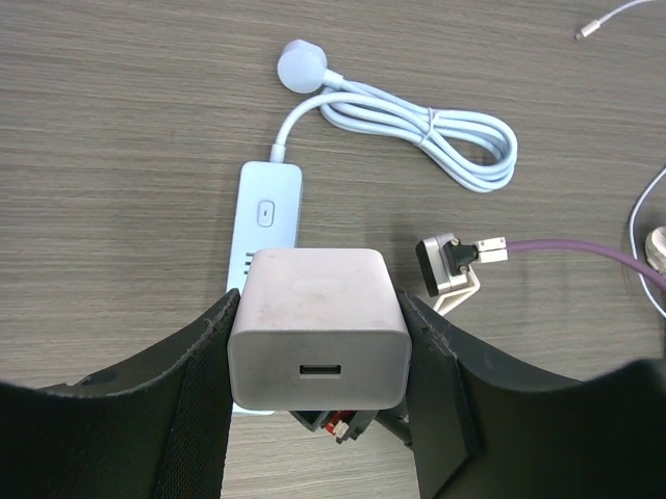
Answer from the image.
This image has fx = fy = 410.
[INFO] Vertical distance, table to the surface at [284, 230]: 3.1cm.
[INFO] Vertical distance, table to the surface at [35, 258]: 0.0cm.
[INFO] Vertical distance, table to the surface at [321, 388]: 20.4cm.
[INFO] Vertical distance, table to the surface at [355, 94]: 3.3cm.
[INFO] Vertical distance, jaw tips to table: 17.3cm.
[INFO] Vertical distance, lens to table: 32.0cm.
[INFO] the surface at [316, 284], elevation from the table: 19.0cm.
